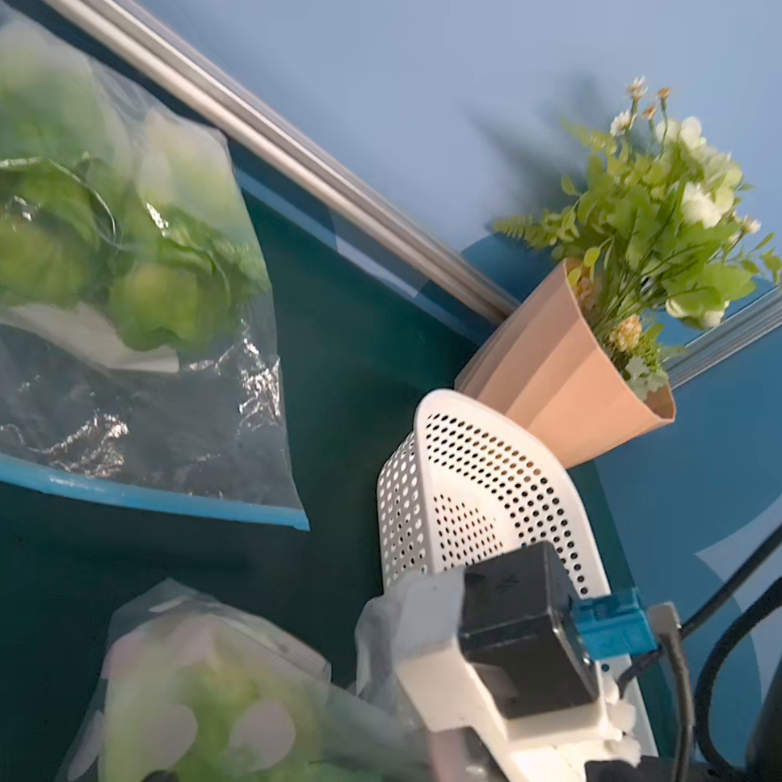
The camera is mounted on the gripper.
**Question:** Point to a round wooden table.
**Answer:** I'd need a view that shows the round wooden table, and this one doesn't.

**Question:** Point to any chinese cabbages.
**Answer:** x=45, y=242

